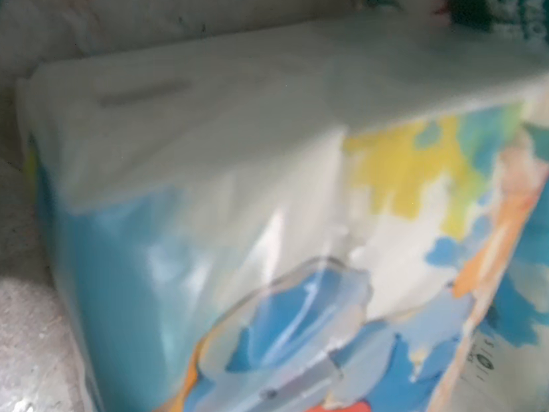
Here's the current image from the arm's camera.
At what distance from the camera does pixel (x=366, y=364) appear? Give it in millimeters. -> 94 millimeters
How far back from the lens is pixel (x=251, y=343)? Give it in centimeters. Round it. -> 7 centimeters
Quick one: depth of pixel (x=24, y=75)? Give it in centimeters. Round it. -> 8 centimeters
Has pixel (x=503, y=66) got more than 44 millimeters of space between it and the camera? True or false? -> true
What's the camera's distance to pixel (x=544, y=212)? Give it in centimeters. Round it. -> 13 centimeters
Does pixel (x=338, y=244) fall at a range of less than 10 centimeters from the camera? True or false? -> true
